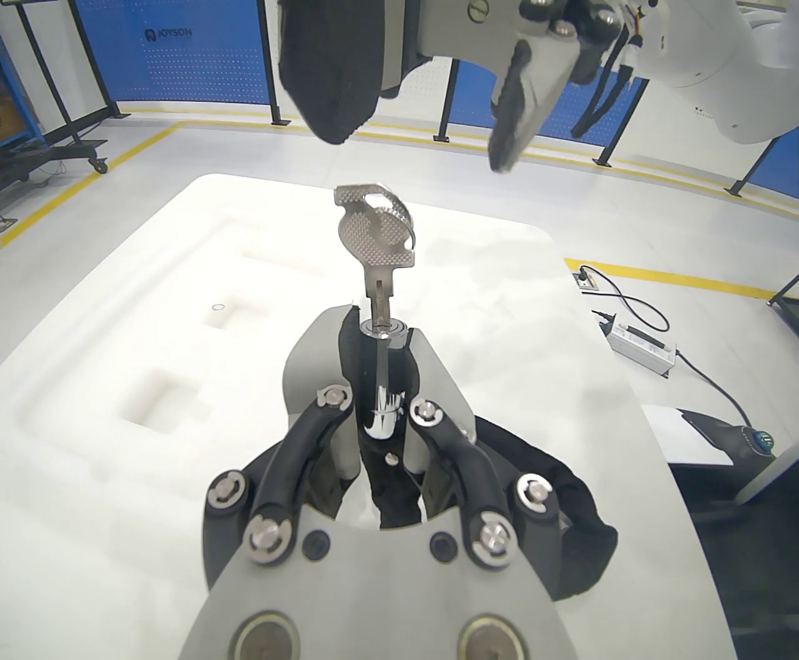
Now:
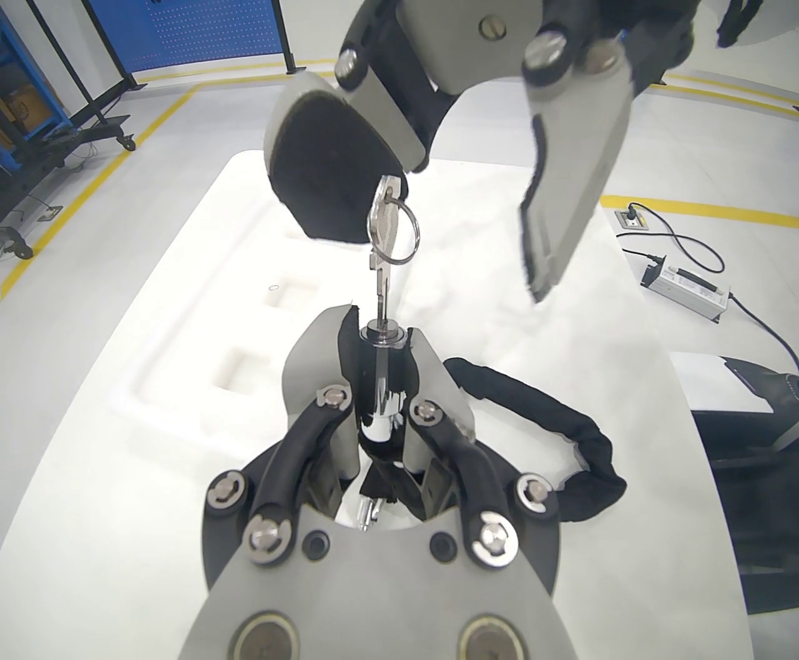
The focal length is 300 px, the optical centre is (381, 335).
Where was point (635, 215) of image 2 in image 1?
[586, 276]
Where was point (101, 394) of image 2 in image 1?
out of view
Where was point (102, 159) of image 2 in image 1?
[70, 177]
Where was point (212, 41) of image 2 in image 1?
[202, 84]
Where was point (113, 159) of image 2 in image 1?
[81, 179]
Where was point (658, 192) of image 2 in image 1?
[606, 258]
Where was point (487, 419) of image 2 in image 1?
hidden
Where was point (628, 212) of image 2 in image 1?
[579, 274]
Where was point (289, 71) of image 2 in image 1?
[274, 122]
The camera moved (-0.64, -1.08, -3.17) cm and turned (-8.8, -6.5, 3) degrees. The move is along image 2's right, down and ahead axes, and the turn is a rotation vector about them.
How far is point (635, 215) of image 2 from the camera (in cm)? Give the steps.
In image 1: (586, 276)
Lens distortion: too large to triangulate
Depth ≈ 127.7 cm
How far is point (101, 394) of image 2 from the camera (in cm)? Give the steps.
In image 1: out of view, so can't triangulate
Depth ≈ 28.3 cm
